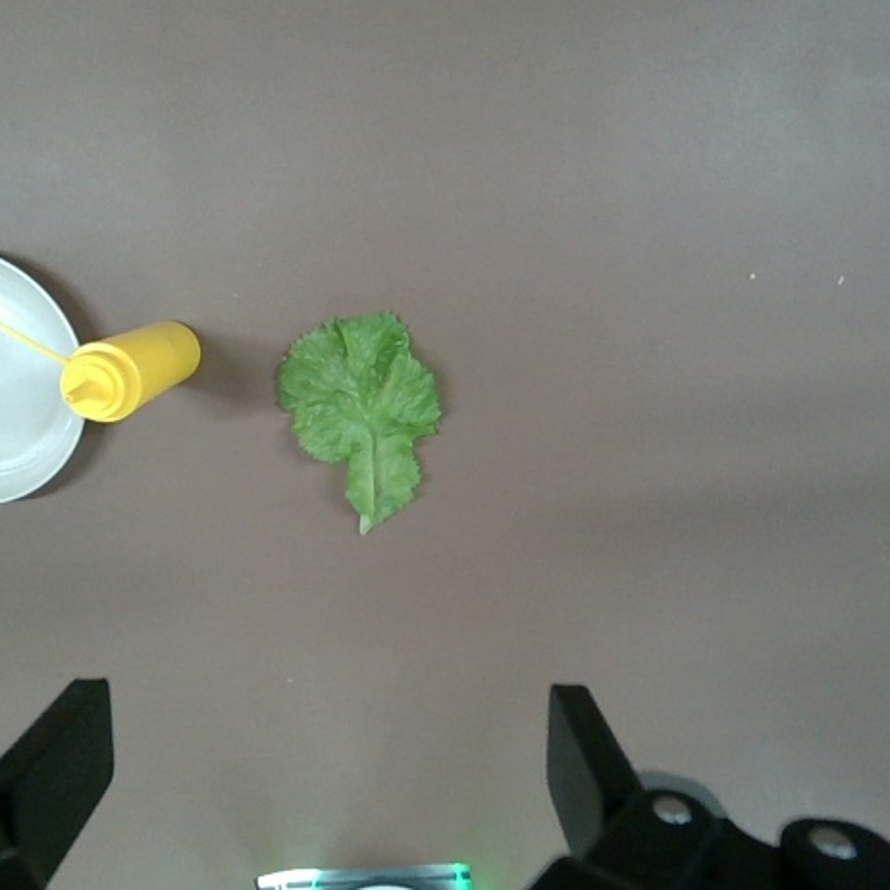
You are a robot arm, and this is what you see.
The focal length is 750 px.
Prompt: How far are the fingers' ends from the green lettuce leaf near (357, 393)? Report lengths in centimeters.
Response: Around 40.7 centimeters.

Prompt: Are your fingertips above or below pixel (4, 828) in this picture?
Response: Above.

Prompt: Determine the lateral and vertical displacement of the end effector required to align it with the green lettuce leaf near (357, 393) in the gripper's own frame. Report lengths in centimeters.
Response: Left: 0.7 centimeters, up: 4.1 centimeters.

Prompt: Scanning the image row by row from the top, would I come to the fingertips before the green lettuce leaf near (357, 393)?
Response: No.

